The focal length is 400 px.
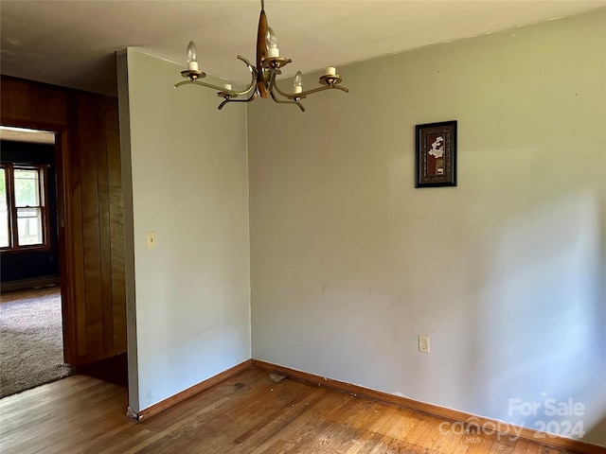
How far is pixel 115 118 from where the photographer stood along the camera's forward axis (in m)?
3.66

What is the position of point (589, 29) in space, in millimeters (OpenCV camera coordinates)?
(1467, -1011, 2068)

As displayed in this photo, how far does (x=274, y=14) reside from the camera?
202cm

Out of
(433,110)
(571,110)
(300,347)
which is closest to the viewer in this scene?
(571,110)

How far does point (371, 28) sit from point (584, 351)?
208cm

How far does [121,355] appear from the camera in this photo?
12.2 feet

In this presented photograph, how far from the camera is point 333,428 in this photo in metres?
2.44

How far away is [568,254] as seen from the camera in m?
2.15

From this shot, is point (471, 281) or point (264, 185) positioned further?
point (264, 185)

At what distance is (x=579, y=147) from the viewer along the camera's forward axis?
211 cm

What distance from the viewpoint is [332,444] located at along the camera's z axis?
2283 millimetres

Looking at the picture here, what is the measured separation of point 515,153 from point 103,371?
11.2 ft

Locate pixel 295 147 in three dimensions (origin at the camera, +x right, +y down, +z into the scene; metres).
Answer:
(-0.05, -0.61, 3.06)

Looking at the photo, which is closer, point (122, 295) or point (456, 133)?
point (456, 133)

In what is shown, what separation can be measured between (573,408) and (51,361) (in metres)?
3.86

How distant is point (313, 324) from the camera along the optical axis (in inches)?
120

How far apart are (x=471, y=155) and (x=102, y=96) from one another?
3076mm

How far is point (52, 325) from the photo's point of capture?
451cm

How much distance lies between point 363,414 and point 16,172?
6.62 metres

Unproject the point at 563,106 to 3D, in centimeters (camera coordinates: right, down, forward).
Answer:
(138, -64, 214)

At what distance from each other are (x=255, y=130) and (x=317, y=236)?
3.38 feet

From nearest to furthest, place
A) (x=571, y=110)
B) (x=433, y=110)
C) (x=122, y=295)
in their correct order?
(x=571, y=110), (x=433, y=110), (x=122, y=295)

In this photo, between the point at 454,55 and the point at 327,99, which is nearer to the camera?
the point at 454,55
